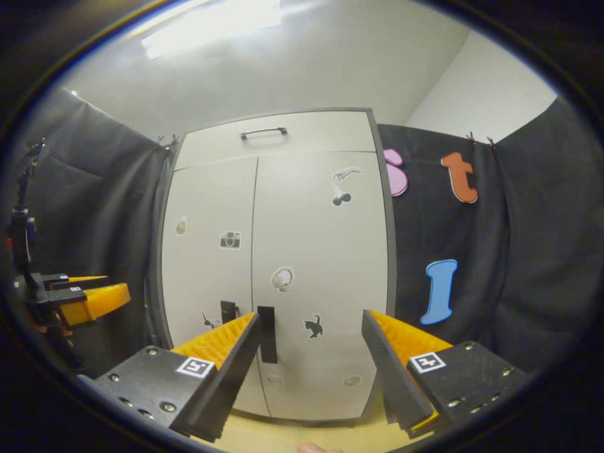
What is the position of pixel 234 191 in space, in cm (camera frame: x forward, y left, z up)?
(39.6, 14.1, 8.3)

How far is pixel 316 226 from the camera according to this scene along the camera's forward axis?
35.1 centimetres

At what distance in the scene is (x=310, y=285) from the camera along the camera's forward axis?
13.06 inches

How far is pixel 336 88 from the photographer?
1420mm

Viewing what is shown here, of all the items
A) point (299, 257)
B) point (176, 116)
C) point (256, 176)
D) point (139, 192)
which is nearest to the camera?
point (299, 257)

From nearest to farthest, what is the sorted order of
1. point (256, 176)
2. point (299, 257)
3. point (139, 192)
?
point (299, 257) → point (256, 176) → point (139, 192)

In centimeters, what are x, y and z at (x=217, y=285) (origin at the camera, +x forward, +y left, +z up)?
(35.7, 16.8, -13.1)

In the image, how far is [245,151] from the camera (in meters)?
0.422

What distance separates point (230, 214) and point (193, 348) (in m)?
0.329

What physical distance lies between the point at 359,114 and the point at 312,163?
0.690 ft

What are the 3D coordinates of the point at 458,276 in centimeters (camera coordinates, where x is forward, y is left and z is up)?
(57.8, -60.0, -21.5)

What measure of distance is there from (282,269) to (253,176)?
222 mm

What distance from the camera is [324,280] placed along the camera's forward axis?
33.0 centimetres

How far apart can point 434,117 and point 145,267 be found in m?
2.354

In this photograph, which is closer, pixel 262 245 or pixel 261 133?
pixel 262 245

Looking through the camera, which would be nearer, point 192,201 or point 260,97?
point 192,201

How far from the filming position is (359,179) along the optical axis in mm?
361

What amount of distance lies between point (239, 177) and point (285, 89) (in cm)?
164.6

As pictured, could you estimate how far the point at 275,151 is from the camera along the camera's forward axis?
412mm

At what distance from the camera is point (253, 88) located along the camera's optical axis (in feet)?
4.455

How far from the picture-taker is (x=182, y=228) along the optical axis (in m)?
0.395

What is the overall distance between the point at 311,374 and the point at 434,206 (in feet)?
2.387

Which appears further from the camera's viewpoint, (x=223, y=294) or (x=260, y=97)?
(x=260, y=97)
